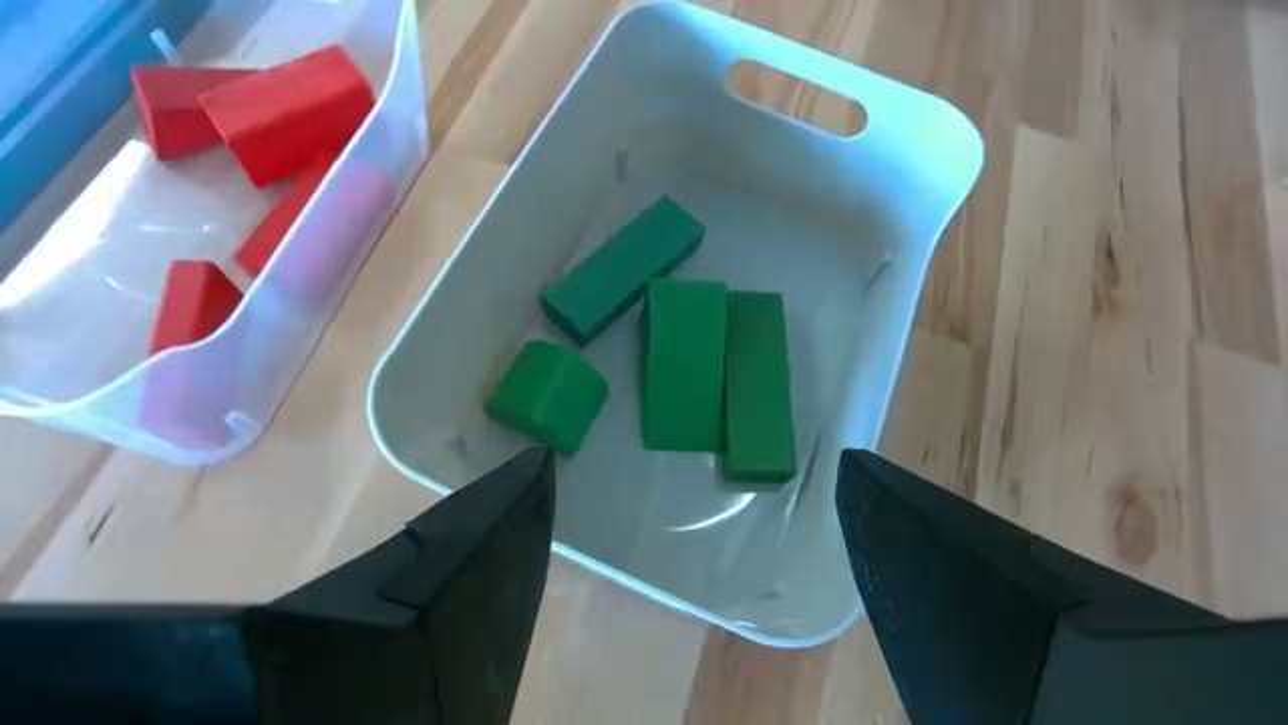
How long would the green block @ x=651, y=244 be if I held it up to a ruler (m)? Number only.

0.074

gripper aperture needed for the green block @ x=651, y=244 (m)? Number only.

0.027

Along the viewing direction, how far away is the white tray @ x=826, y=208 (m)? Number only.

0.290

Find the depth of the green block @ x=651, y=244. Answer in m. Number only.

0.272

